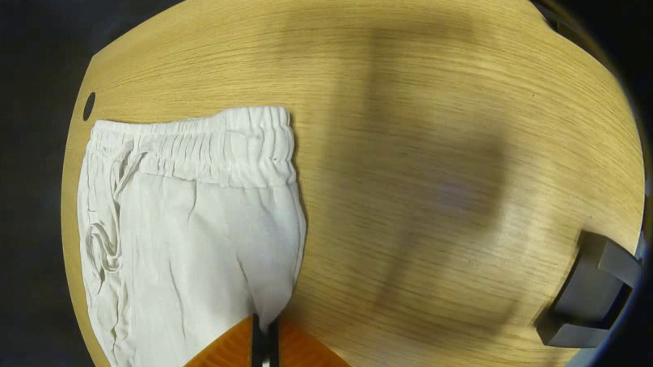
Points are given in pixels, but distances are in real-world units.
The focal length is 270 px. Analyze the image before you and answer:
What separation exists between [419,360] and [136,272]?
0.723 ft

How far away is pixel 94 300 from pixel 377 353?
1.150ft

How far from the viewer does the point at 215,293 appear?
0.416 feet

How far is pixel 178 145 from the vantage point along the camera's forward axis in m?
0.152

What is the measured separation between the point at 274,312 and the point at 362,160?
9.9cm

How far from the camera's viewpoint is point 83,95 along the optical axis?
0.970ft

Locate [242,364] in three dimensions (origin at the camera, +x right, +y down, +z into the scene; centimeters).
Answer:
(-2.8, 8.1, 7.5)

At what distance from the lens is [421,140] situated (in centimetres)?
10.7

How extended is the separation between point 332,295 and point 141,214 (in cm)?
15.6

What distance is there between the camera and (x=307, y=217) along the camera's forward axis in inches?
4.89

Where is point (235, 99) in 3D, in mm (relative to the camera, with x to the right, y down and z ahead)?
(-53, -60, 146)

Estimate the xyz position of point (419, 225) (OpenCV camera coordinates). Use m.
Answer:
(0.040, 0.019, 0.105)

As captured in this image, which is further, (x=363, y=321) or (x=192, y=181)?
(x=192, y=181)

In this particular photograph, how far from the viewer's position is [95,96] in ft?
0.858

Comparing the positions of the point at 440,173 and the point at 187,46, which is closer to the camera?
the point at 440,173

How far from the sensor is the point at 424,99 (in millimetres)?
107

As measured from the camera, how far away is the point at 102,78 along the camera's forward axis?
0.855 feet

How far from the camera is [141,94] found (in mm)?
195

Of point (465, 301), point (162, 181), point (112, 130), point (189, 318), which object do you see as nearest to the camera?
point (465, 301)

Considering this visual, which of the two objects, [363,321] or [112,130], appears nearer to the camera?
[363,321]

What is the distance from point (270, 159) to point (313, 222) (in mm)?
41

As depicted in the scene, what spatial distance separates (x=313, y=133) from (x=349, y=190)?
1.42 inches

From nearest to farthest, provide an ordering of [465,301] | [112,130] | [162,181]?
[465,301] < [162,181] < [112,130]
